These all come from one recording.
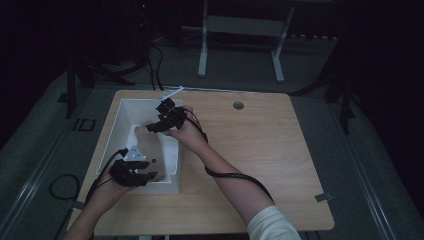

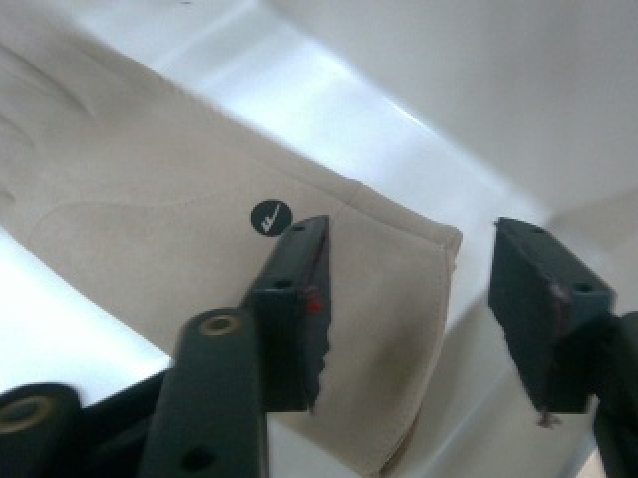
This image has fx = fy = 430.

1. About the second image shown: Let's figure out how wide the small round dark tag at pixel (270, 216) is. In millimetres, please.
about 16 millimeters
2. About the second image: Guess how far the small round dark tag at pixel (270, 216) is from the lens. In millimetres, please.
about 174 millimeters
